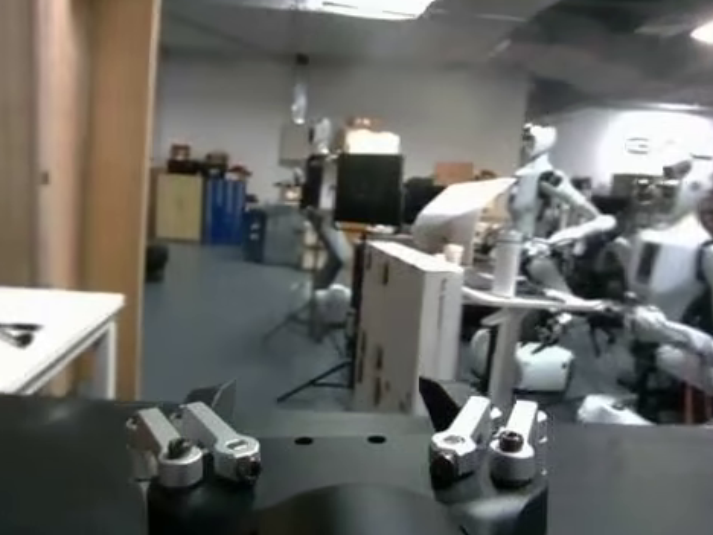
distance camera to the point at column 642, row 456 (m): 0.634
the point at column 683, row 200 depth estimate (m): 1.965
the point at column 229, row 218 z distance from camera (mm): 7514
